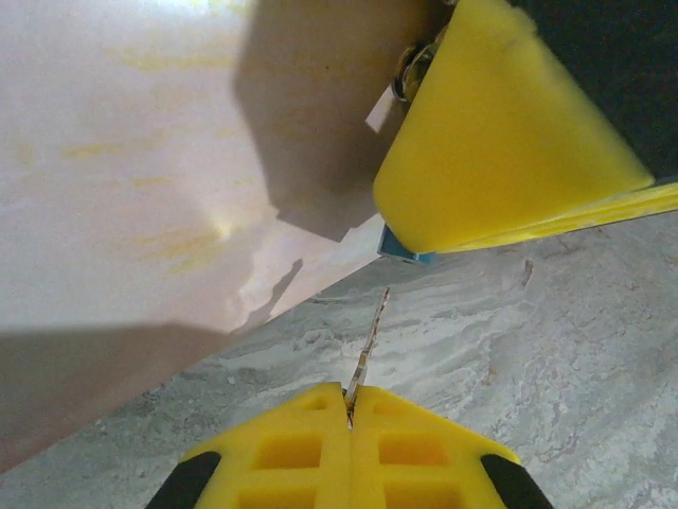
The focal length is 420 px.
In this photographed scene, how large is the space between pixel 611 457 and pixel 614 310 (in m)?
0.098

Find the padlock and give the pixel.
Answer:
(400, 245)

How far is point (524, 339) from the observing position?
0.208 m

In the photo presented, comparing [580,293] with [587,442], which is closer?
[587,442]

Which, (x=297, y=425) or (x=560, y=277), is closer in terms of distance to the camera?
(x=297, y=425)

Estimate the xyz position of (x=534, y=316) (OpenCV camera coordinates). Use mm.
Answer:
(101, 33, 220)

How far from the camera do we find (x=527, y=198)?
5.8 centimetres

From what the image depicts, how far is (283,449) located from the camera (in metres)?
0.072

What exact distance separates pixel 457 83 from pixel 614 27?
0.066ft

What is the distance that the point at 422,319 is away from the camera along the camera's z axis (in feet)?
0.630

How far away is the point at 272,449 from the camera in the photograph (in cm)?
7.2

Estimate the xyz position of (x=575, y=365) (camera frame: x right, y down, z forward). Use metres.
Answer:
(0.118, 0.056, 0.210)

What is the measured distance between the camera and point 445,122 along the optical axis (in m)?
0.066

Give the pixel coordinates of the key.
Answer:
[371, 339]

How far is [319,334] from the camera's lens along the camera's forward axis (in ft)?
0.553

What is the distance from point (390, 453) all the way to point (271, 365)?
8.9cm

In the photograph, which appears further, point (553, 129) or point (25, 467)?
point (25, 467)

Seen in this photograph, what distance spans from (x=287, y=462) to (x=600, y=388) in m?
0.194

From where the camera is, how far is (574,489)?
6.59 inches
